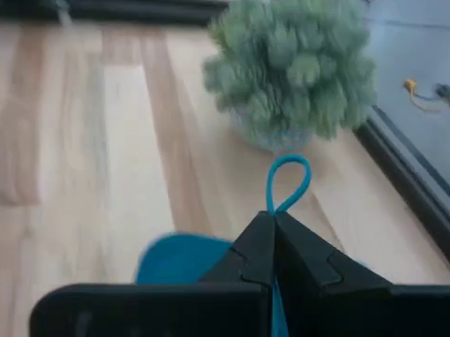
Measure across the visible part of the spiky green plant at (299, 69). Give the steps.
True size: about 13.7 cm
Edges: (204, 69), (372, 69)
Apparent size = 372 - 204 = 168 px
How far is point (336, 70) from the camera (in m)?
0.220
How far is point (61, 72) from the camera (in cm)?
32.1
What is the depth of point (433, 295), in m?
0.036
